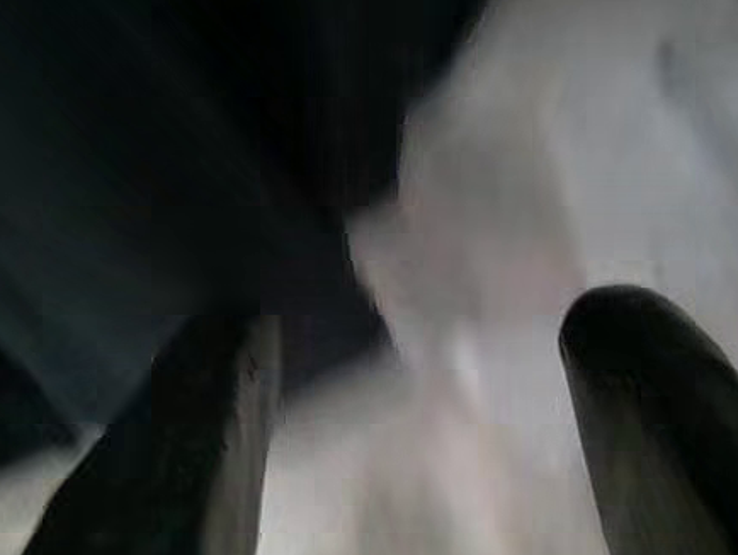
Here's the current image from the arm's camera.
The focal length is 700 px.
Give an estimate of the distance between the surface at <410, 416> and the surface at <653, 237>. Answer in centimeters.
roughly 30.4 centimeters

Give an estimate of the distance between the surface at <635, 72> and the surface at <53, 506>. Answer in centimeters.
roughly 80.6 centimeters

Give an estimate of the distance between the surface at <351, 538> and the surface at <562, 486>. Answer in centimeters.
roughly 20.0 centimeters

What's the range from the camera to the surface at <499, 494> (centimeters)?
Looks like 62.6 centimeters.

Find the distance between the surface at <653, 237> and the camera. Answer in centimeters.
The surface at <653, 237> sits about 68.7 centimeters away.

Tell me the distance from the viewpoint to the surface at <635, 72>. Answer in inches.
That's 30.2 inches.

